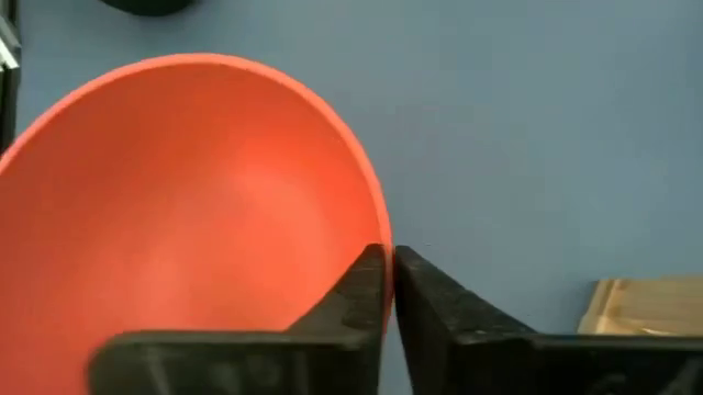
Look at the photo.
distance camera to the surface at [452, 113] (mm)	217
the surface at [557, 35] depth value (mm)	226
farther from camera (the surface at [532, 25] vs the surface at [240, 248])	surface at [532, 25]
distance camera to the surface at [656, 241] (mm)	184
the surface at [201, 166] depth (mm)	149
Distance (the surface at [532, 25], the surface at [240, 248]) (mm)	226
